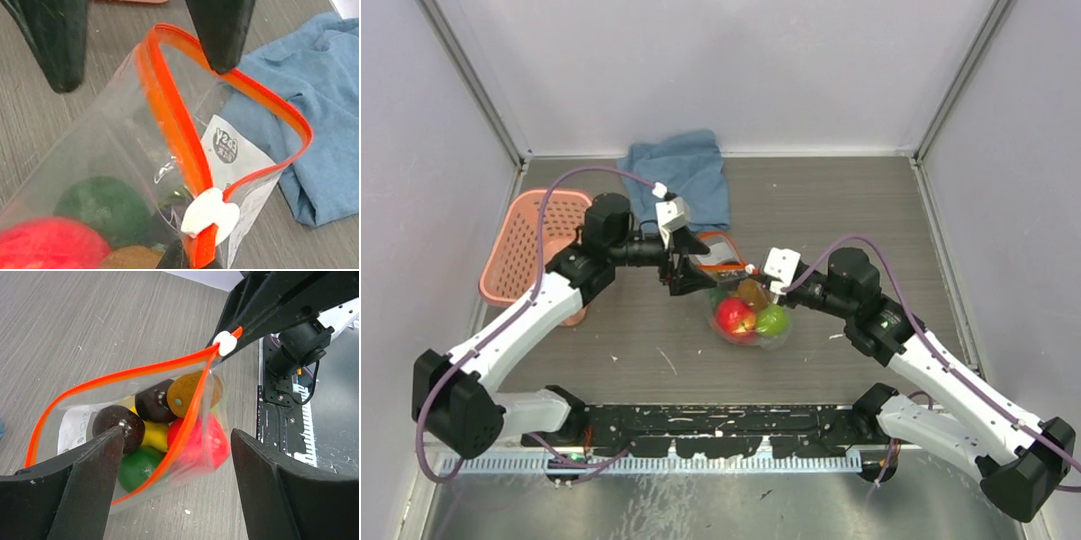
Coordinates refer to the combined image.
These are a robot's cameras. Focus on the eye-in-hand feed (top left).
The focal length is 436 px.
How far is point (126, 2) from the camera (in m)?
0.528
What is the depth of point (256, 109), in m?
0.501
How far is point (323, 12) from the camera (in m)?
0.683
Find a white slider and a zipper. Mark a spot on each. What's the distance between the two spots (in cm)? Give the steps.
White slider: at (210, 216), depth ≈ 12.0 cm
Zipper: at (174, 117), depth ≈ 14.4 cm
Offset in the image plane ≈ 3.4 cm
Depth offset = 14.4 − 12.0 = 2.4 cm
Total distance = √(offset in the image plane² + depth offset²) = √(3.4² + 2.4²) = 4.2 cm
